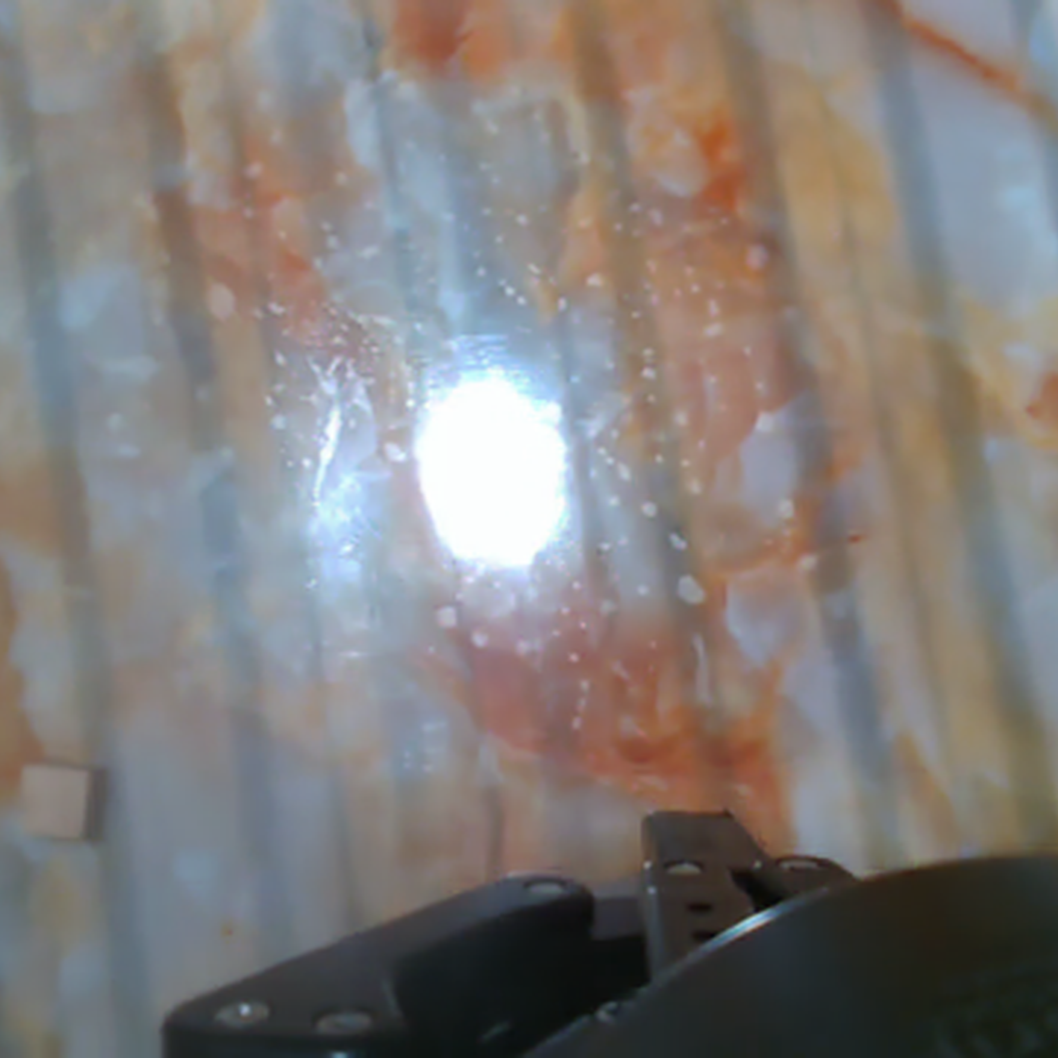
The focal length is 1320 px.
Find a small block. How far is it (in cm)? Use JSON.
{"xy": [57, 783], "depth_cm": 40.4}
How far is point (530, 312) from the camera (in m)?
0.412
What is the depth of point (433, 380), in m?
0.411
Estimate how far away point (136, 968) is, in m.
0.397
